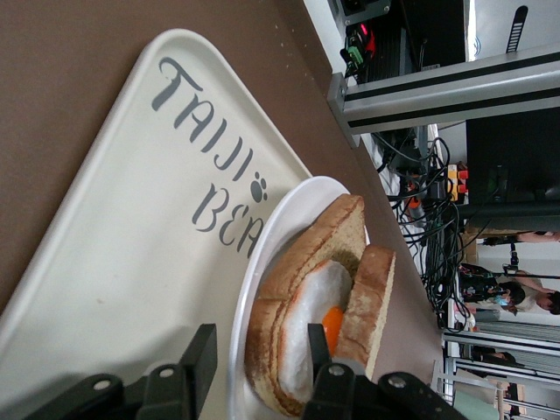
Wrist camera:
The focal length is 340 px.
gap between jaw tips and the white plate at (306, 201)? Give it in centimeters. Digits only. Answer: 9.6
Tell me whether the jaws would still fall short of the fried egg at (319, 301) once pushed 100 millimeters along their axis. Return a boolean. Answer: False
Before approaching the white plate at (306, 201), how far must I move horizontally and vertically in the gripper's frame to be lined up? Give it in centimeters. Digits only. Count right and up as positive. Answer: [+2.6, +6.5]
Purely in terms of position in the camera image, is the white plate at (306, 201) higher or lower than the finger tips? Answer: Higher
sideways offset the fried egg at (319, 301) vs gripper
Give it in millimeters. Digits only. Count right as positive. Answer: +34
